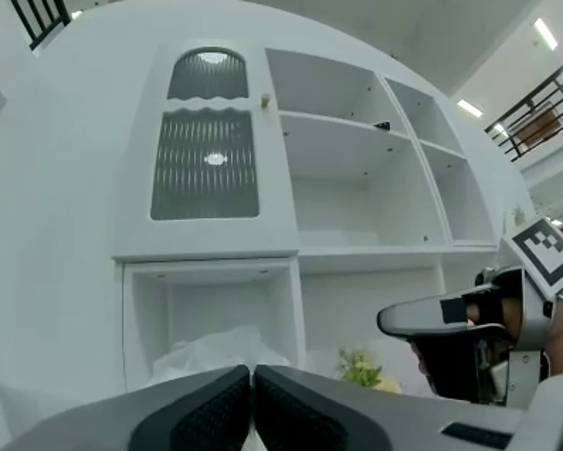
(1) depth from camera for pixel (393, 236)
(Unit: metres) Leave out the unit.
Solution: 0.643
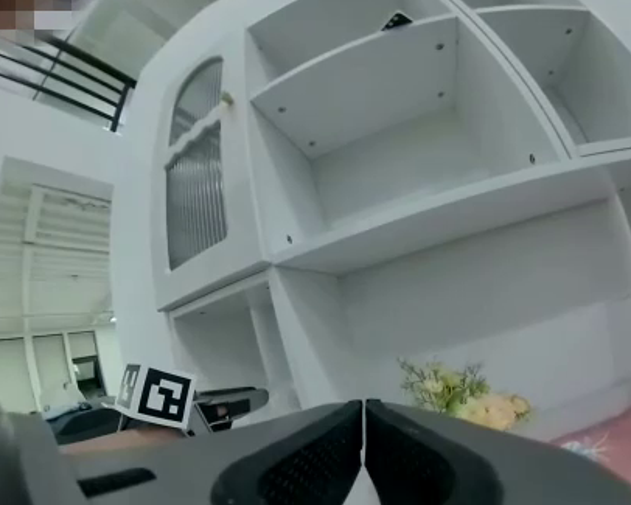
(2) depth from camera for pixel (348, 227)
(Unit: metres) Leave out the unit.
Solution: 0.282
